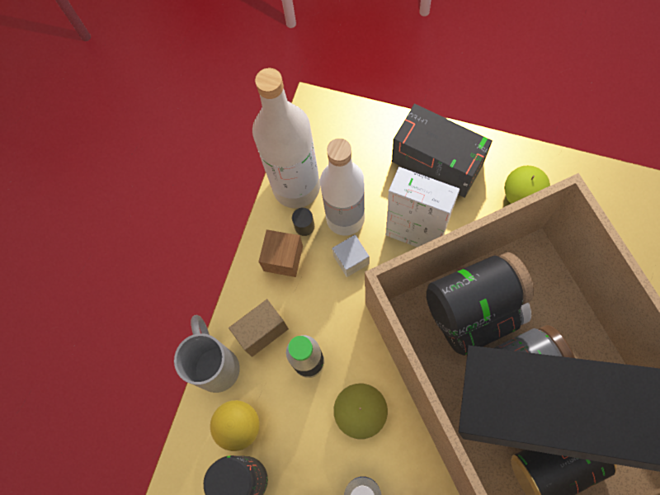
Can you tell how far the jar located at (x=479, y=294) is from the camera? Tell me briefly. Roughly 0.786 m.
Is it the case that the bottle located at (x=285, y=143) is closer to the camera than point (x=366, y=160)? yes
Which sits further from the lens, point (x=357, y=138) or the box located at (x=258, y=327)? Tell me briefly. point (x=357, y=138)
